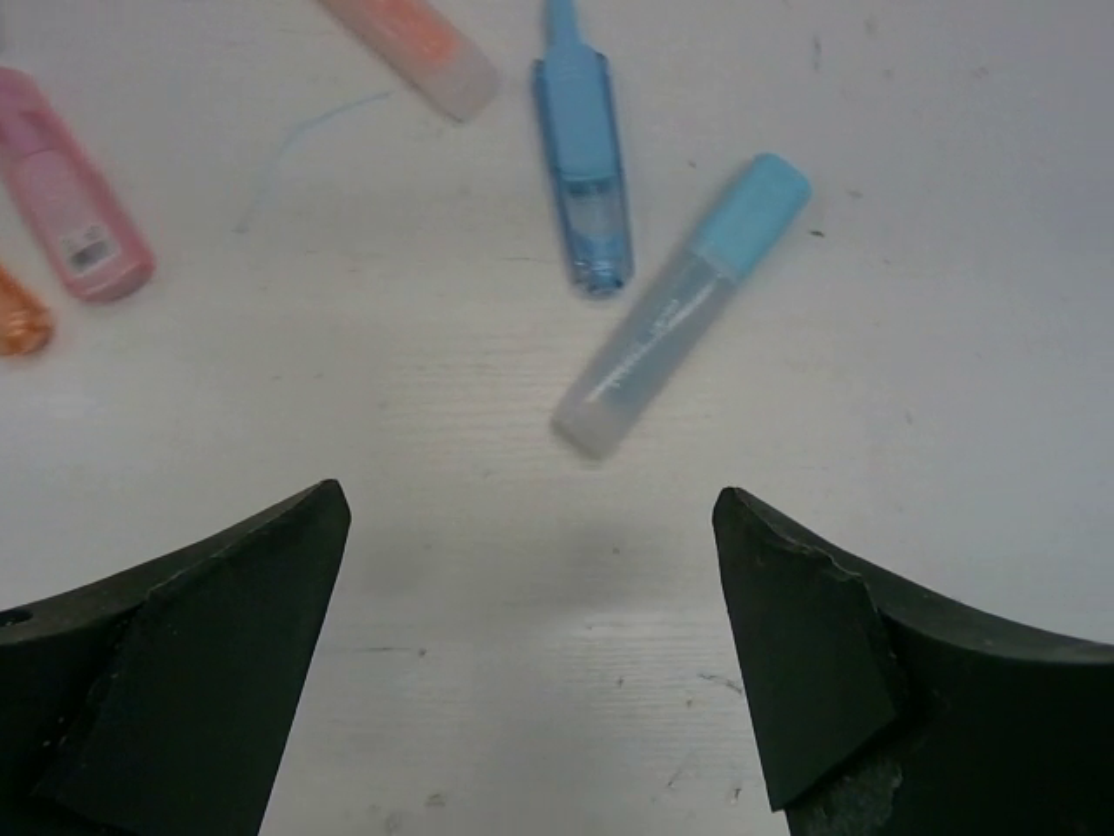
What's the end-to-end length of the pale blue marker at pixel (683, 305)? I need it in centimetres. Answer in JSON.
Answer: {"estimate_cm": 12.1}
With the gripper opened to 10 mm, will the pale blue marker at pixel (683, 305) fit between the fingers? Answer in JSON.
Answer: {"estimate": false}
